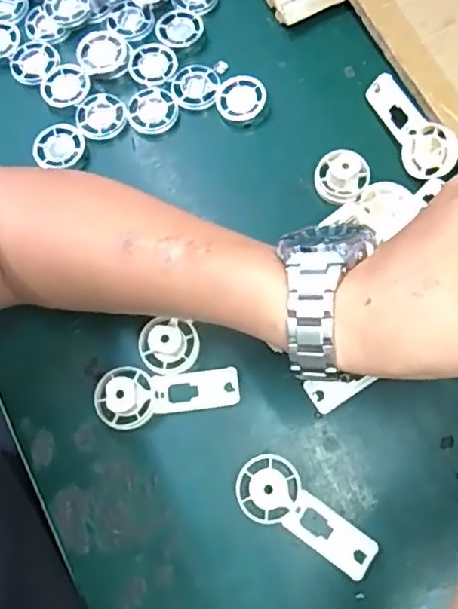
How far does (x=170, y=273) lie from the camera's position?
299mm

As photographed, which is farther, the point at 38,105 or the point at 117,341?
the point at 38,105

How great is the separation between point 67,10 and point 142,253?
290 millimetres

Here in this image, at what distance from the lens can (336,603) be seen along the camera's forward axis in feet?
1.171

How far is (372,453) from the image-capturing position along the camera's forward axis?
38.0 centimetres

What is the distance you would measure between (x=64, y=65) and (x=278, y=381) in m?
0.305

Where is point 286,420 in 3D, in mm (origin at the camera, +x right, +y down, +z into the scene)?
(38, 76, 387)

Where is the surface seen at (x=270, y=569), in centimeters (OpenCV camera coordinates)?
(2.6, 16.1, 36.5)

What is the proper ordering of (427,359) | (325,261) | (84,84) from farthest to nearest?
(84,84)
(325,261)
(427,359)

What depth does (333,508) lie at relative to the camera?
372 millimetres

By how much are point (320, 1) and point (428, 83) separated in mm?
117

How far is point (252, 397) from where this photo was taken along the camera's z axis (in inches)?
15.48

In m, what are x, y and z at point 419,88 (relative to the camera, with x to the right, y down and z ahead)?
(0.149, -0.169, 0.434)

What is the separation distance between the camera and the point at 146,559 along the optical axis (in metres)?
0.376

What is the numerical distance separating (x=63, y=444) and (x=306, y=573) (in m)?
0.177

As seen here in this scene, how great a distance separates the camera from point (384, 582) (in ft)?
1.166

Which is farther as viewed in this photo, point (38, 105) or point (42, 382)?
point (38, 105)

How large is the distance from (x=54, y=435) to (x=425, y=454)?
24.6 centimetres

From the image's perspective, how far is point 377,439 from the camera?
0.382 m

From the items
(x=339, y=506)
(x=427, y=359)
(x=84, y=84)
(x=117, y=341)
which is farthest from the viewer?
(x=84, y=84)

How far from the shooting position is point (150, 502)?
15.08 inches

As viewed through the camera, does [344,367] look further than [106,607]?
No

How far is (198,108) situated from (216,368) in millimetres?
209
